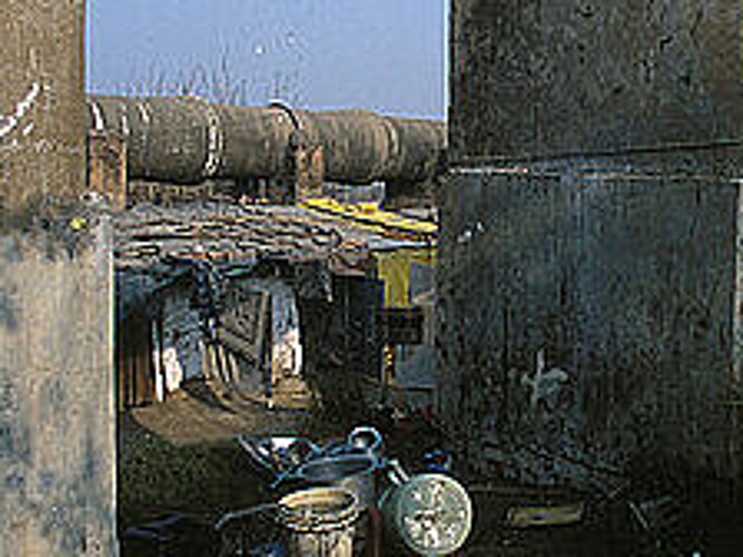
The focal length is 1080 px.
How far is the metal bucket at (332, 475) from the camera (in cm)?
443.8
